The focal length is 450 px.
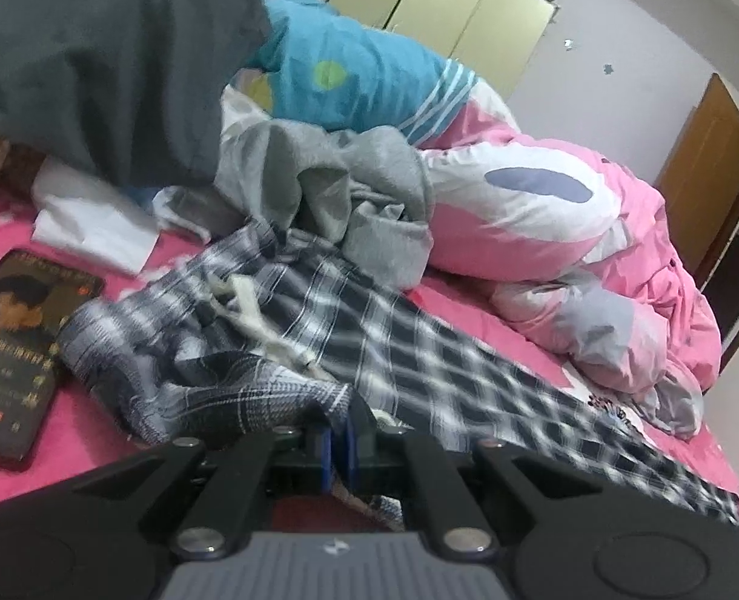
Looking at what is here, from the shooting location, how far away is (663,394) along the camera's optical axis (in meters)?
0.680

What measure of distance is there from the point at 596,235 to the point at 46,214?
2.382ft

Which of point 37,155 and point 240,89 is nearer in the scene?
point 37,155

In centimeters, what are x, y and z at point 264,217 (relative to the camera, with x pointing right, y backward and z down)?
(-10.2, -43.0, -8.1)

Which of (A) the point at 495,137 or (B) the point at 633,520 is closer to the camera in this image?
(B) the point at 633,520

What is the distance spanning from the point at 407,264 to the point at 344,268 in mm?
102

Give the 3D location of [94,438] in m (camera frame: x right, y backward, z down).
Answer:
(-0.122, -0.168, 0.062)

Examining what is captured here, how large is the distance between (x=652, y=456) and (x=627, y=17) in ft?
8.769

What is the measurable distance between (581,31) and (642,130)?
2.249 feet

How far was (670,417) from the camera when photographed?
68.3 centimetres

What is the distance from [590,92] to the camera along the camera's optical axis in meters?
2.231

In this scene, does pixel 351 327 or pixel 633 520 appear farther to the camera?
pixel 351 327

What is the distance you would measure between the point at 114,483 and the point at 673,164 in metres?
2.711

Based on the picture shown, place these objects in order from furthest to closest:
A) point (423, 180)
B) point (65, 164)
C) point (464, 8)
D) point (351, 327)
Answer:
point (464, 8)
point (423, 180)
point (351, 327)
point (65, 164)

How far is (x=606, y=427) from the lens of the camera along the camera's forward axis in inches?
20.37

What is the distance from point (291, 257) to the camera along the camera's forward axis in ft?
1.395

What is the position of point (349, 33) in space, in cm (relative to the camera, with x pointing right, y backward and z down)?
(-2.4, -62.2, -41.7)

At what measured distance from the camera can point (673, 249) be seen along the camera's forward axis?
1.078 metres

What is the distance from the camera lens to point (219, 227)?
403 millimetres

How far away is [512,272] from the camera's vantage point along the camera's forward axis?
2.183 ft

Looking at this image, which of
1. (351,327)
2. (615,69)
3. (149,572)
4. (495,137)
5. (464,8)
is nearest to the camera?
(149,572)

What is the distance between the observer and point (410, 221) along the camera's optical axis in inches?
22.45

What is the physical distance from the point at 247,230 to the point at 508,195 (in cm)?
38.6
